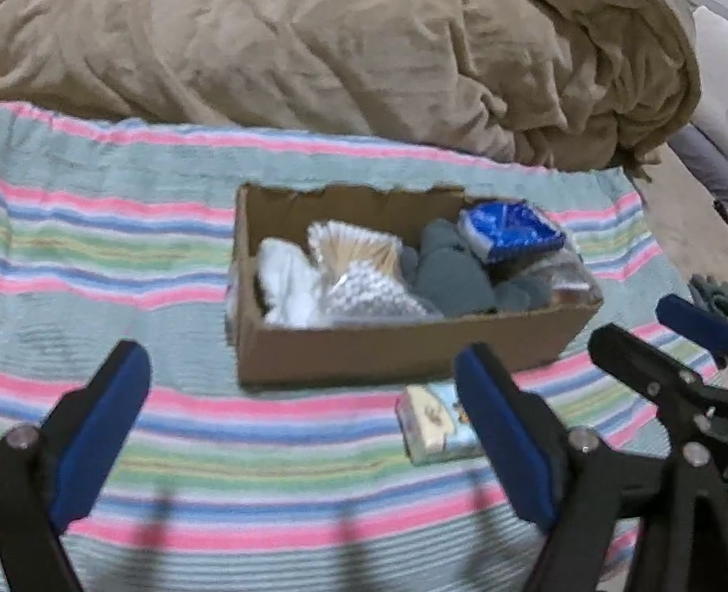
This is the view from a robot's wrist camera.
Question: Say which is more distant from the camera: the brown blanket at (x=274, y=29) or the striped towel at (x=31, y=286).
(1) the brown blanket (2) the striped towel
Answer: (1)

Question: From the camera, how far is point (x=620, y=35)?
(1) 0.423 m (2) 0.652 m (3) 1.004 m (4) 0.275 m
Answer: (1)

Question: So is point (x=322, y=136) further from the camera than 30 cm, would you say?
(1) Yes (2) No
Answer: (1)

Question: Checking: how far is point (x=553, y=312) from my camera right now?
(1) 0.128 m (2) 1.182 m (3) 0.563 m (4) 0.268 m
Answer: (4)

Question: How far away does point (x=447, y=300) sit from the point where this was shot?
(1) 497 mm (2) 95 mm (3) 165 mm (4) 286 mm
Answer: (4)

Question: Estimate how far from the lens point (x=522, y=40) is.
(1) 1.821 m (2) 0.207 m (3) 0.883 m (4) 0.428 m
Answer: (4)

